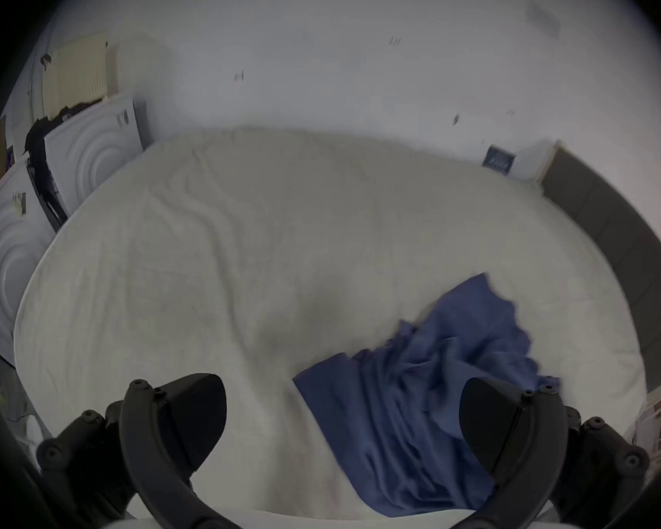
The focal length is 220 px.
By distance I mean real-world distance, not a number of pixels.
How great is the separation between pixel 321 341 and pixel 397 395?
9.8 cm

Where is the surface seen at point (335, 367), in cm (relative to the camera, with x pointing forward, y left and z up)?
(20.2, -0.4, -10.2)

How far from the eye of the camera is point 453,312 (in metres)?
0.248

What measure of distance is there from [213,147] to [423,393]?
2.700 ft

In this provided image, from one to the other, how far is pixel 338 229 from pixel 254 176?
10.24 inches

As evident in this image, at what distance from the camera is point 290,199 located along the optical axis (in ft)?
1.320

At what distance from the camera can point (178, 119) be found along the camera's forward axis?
808mm

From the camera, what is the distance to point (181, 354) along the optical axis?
0.651ft

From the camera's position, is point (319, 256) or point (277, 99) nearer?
point (319, 256)

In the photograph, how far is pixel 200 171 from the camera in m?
0.476

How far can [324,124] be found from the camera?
0.844m

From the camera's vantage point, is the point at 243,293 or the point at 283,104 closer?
the point at 243,293

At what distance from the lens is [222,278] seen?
26.9cm

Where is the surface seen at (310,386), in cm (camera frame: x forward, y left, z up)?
(18.8, 2.1, -11.6)

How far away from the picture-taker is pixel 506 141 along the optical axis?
28.81 inches

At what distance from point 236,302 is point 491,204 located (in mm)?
665

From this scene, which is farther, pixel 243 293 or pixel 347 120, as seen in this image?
pixel 347 120

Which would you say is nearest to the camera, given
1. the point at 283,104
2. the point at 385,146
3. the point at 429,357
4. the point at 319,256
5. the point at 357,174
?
the point at 429,357

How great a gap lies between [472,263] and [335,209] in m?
0.266

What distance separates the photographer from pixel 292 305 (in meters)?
0.253

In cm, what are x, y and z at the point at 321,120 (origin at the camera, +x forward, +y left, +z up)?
(83.0, 4.8, 63.1)

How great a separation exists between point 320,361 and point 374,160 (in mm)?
577

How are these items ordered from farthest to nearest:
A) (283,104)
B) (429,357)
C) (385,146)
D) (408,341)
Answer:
(283,104)
(385,146)
(408,341)
(429,357)
